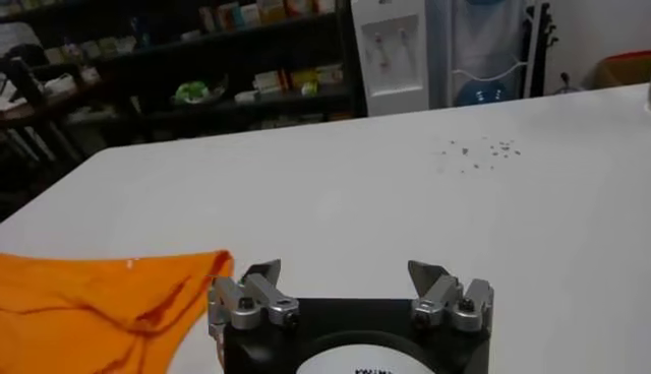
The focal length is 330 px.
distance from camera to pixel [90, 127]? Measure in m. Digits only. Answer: 2.35
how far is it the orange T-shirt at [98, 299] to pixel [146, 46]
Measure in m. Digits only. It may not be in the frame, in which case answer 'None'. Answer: 1.91
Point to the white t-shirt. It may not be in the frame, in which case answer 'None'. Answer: None
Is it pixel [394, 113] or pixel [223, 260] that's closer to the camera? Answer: pixel [223, 260]
